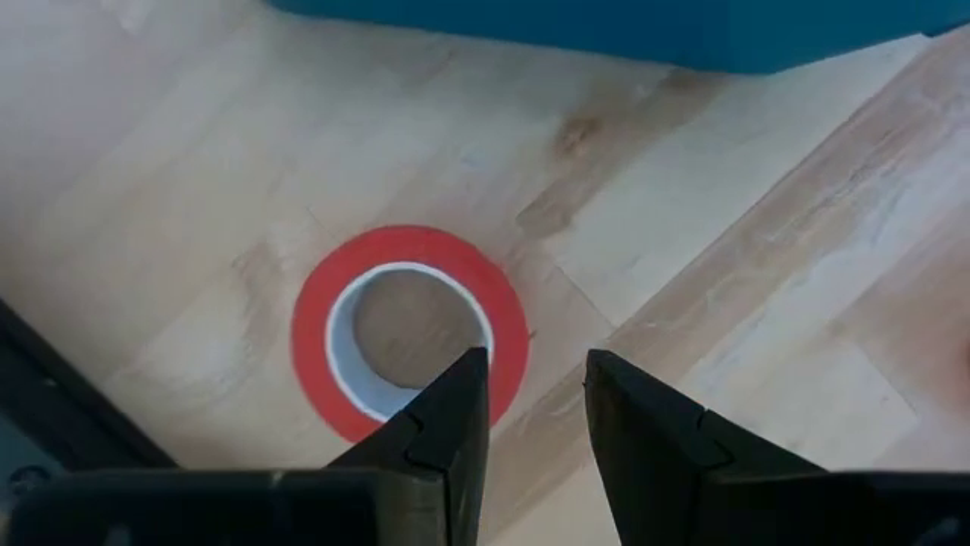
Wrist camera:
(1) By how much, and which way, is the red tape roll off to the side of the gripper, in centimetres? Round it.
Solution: Left 5 cm.
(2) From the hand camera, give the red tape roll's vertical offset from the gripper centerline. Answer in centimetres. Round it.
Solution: Down 3 cm.
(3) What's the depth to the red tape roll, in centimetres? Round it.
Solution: Approximately 14 cm.
